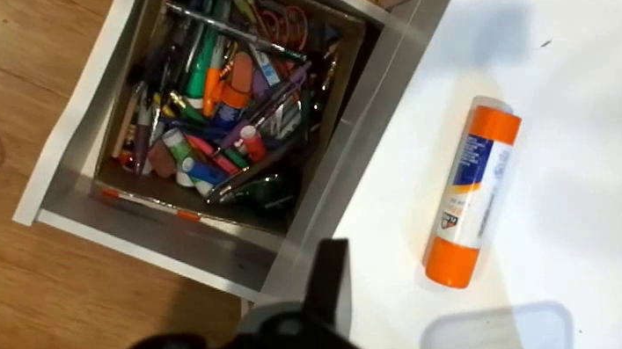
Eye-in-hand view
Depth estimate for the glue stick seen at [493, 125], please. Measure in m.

I'd estimate 0.368 m.

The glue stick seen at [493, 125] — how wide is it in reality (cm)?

Around 2.9 cm, I'd say.

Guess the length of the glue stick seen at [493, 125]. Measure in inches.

Around 4.2 in long.

